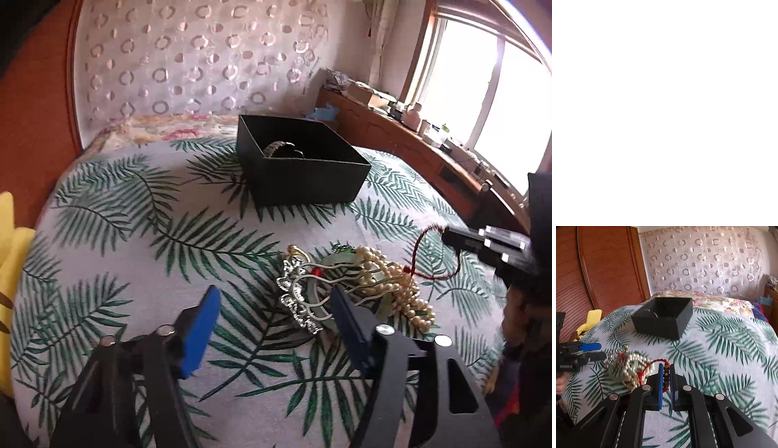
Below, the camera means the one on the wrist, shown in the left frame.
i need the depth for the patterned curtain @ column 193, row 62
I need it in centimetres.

128.4cm

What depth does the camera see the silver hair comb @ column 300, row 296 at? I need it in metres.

0.144m

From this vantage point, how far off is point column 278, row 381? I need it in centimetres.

10.9cm

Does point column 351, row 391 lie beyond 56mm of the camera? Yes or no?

yes

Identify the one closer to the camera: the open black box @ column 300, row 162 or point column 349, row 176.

the open black box @ column 300, row 162

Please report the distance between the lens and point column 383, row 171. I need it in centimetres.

35.2cm

